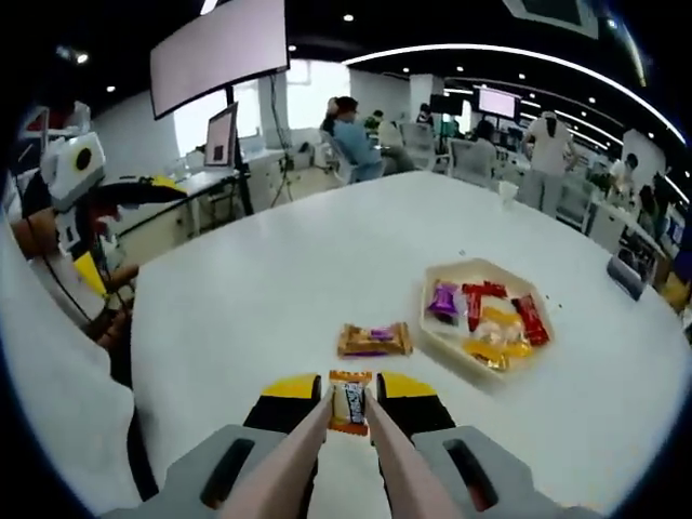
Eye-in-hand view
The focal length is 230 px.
**Give the depth of the point at (199, 304) relative to the camera.**
0.311 m

**Give the depth of the point at (376, 150) relative to the camera.**
1.707 m

**Give the depth of the point at (177, 329) relative to the camera.**
0.266 m

